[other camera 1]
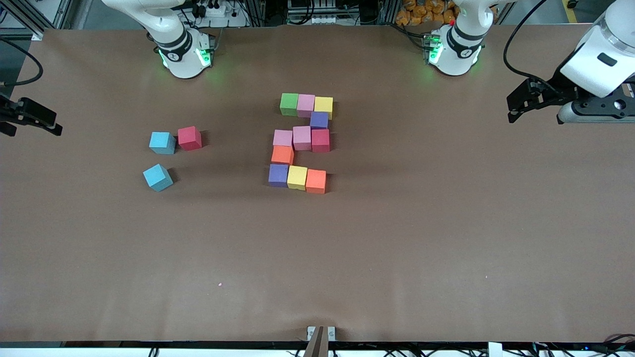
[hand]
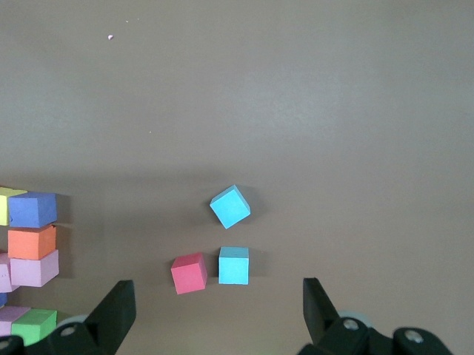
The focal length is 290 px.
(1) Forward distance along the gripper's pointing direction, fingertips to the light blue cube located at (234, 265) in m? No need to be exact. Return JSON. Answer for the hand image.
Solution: {"value_m": 0.41}
